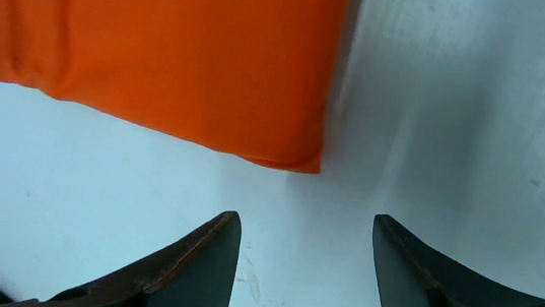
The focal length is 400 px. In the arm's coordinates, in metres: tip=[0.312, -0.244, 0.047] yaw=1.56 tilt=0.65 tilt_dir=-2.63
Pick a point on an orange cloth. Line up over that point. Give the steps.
Orange cloth: at (195, 32)
Spot straight below the gripper: (331, 194)
Offset right in the image ~ -0.051 m
Offset up in the image ~ 0.067 m
Image right, in the arm's axes = (cos(yaw), sin(yaw)) = (cos(1.56), sin(1.56)) = (0.011, 1.000)
Image up, in the arm's axes = (-sin(yaw), cos(yaw)) = (-1.000, 0.011)
Move = offset right * image right + offset up * image up = -0.051 * (0.011, 1.000) + 0.067 * (-1.000, 0.011) = (-0.068, -0.050) m
New position = tip + move = (0.312, -0.244) + (-0.068, -0.050) = (0.244, -0.294) m
Distance to move = sqrt((-0.068)**2 + (-0.050)**2) = 0.084 m
Lined up to begin with (within 0.02 m)? 0.084 >= 0.02, so no
